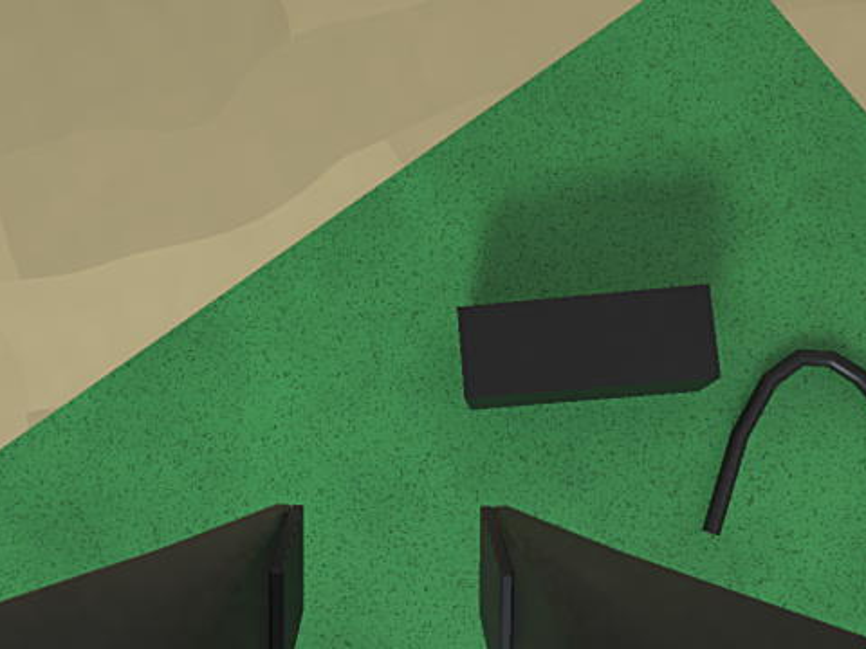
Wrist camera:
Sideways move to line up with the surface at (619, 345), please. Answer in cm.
8.0 right
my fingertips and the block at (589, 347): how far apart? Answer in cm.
23.6
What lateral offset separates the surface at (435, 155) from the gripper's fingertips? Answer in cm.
1.8 right
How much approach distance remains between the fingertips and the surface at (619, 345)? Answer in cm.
22.4
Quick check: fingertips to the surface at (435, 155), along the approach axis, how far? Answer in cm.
30.0
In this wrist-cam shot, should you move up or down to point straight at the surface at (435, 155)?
up
